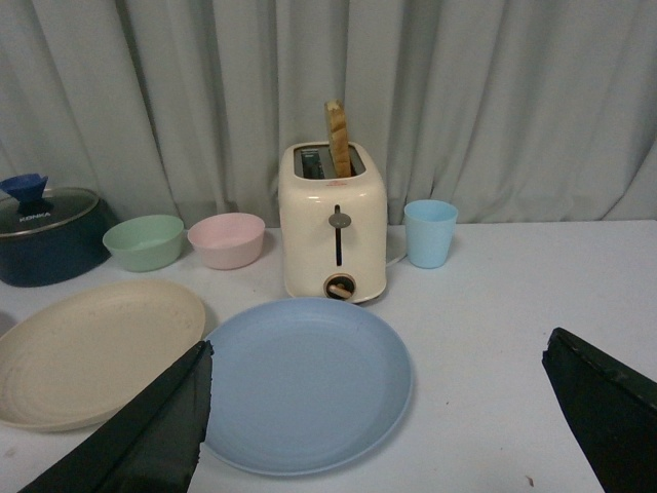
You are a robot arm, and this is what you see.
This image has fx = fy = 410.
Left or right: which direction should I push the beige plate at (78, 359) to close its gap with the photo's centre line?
Right
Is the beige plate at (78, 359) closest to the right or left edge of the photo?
Left
